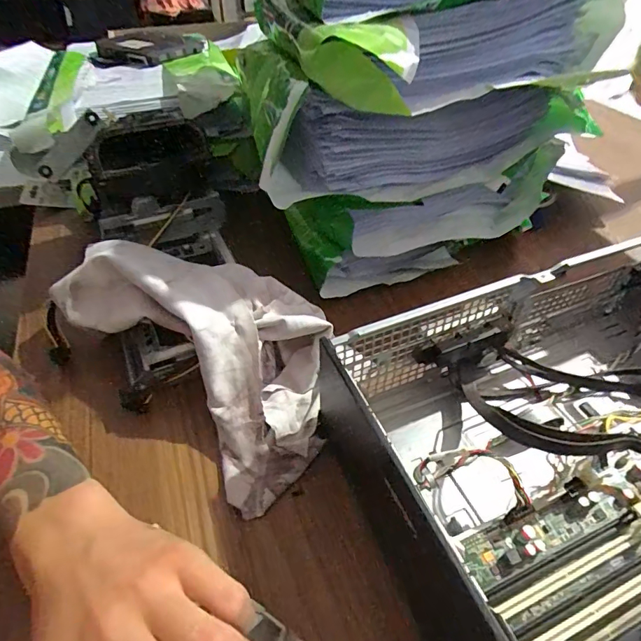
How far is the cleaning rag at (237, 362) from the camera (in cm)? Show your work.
Endpoints: (89, 245), (296, 480)
Real size ≈ 25.8 cm
Size in the image = √((296 - 89)² + (480 - 245)²) = 313 px
Focal length ≈ 430 px
Depth = focal length · real size / size in the image = 430 · 25.8 / 313 = 35.4 cm
